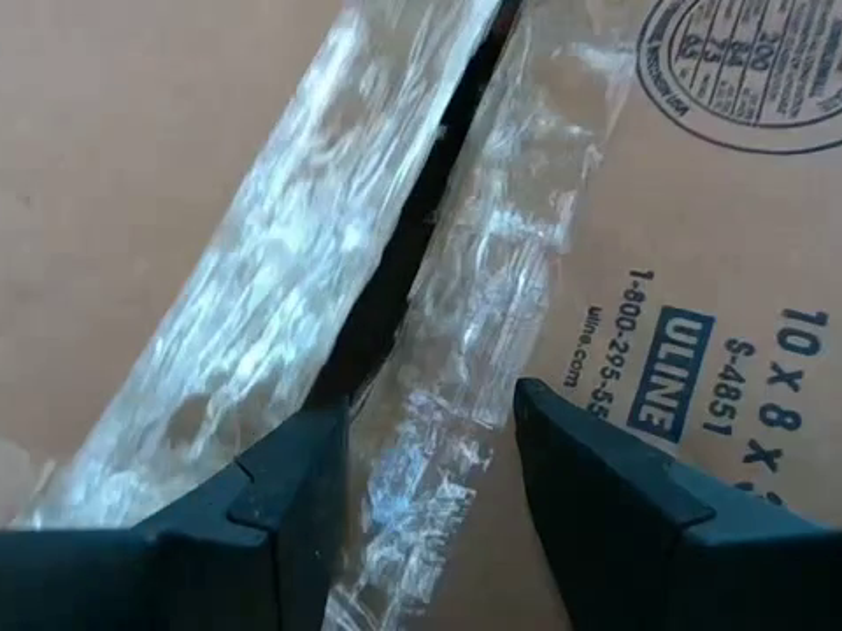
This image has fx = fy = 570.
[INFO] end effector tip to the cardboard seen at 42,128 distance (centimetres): 14
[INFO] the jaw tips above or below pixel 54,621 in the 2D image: above
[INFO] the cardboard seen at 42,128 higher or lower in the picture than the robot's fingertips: higher
